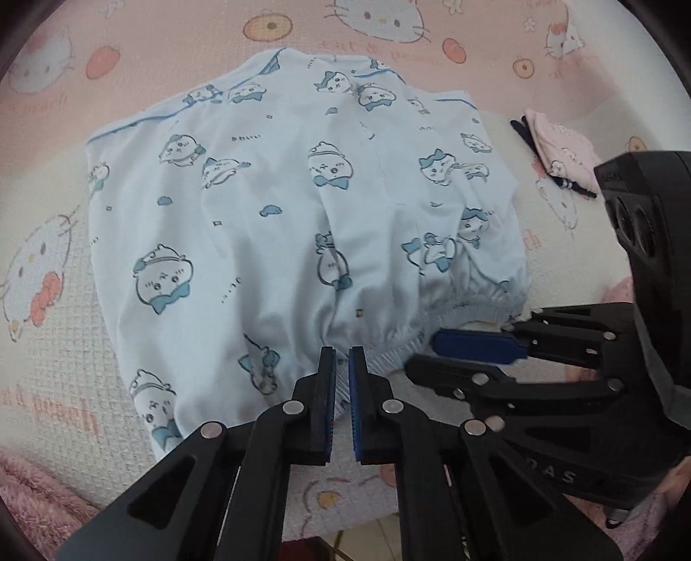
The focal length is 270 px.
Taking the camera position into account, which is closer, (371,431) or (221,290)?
(371,431)

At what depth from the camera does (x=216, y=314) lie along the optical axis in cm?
10.1

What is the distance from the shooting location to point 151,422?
0.086 m

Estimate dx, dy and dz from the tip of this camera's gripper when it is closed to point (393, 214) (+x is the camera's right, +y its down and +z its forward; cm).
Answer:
(2.7, -7.1, 0.1)

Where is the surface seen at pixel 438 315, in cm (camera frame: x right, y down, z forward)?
(5.6, 1.8, 14.6)

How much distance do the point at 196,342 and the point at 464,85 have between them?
0.519 metres

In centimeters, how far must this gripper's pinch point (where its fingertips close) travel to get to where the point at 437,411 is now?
7.7

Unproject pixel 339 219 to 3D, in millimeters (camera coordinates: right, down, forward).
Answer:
(-1, -31, 125)

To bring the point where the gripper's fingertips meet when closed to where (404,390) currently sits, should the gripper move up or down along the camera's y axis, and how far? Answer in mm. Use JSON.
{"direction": "down", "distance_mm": 28}

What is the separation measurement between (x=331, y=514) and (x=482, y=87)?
0.623 metres

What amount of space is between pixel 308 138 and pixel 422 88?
27.8 cm

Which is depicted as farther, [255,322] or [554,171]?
[554,171]

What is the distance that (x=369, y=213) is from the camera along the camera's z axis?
129 mm

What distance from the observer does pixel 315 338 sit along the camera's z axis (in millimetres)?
112

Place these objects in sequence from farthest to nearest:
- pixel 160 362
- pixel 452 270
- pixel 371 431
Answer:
pixel 452 270 → pixel 160 362 → pixel 371 431

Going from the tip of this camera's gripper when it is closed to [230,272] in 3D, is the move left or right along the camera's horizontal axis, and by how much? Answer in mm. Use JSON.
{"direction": "left", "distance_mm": 47}

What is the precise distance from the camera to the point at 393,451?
6.1 centimetres

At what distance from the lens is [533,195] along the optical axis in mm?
258

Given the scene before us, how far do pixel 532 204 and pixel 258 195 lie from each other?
30.5cm

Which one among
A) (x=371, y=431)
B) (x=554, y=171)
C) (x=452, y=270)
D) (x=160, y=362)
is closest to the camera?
(x=371, y=431)

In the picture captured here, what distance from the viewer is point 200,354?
95 millimetres

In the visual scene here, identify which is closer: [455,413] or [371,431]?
[371,431]

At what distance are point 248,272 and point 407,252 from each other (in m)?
0.075

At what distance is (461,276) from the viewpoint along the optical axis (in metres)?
0.144

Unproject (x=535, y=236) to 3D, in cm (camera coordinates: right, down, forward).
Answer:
(21.0, -5.2, 23.1)

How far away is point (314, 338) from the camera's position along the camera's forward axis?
0.111 m

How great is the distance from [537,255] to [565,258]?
0.066 m
